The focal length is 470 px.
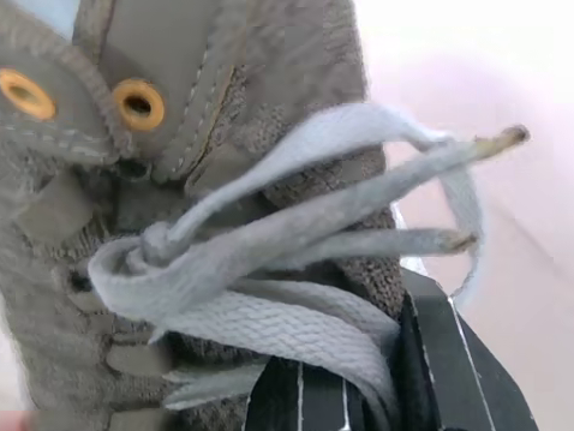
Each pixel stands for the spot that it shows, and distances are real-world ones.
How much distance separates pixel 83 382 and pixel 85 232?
0.035 m

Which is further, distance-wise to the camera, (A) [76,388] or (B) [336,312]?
(A) [76,388]

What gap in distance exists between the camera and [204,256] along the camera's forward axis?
67 mm

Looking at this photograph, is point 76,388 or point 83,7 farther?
point 76,388

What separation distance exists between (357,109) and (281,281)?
0.028m

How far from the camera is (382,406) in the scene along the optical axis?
0.063 meters

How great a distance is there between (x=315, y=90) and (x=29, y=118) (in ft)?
0.131

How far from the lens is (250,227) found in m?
0.069

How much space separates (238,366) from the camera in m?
0.080

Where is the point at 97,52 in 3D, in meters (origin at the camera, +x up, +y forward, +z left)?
(0.022, 0.067, 0.026)

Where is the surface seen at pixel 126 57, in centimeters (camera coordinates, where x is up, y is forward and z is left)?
(2.2, 6.9, 2.2)

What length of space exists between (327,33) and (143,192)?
3.8cm

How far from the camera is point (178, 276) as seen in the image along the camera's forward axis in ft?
0.220

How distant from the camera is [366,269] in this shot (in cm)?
7.1

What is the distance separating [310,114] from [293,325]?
0.105 ft

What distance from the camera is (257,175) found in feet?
0.229

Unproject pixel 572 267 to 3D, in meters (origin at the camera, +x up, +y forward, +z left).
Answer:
(-0.028, 0.244, -0.157)

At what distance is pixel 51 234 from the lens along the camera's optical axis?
0.076 m

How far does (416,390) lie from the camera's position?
0.061 meters

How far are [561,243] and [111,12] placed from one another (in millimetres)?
266
